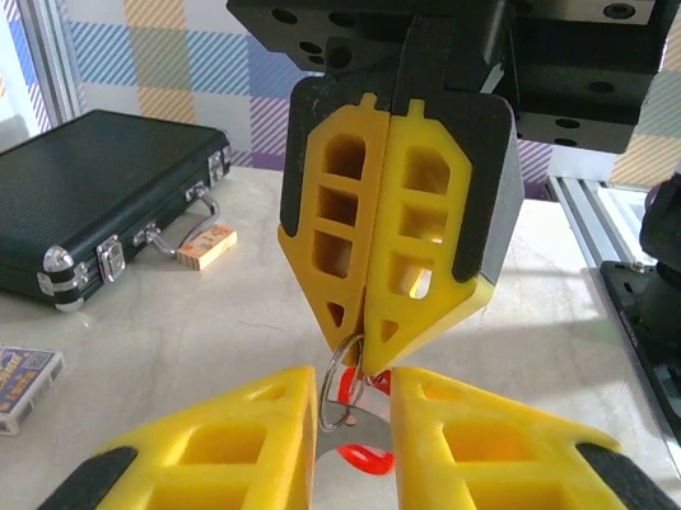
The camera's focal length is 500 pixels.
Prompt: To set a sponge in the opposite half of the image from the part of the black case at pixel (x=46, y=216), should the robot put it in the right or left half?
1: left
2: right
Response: 2: right

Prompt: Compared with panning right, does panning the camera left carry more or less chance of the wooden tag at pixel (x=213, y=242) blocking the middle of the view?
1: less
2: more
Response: 2: more

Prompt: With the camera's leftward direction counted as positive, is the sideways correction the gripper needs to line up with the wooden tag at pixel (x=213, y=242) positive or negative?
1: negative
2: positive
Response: 2: positive

